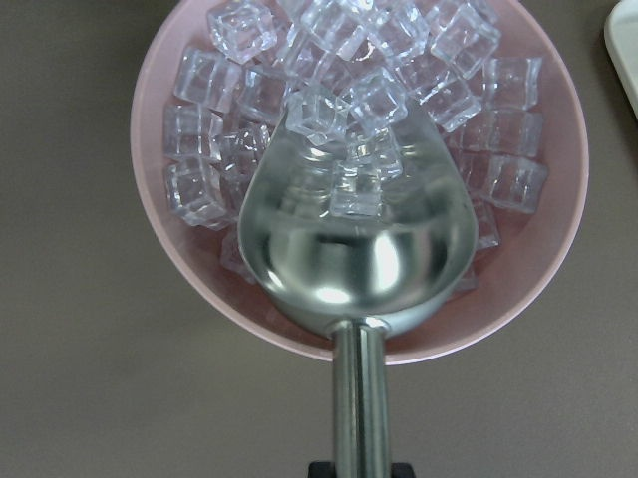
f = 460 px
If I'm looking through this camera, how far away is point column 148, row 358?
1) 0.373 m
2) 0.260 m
2
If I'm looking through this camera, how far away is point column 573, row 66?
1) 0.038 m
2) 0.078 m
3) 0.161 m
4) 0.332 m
4
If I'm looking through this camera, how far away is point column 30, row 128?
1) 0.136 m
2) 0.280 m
2
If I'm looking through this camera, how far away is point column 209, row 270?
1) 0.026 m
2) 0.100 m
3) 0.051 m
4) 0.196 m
4
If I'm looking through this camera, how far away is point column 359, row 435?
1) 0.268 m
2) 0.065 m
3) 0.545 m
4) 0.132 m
4
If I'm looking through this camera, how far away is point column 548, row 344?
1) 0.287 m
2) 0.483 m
1
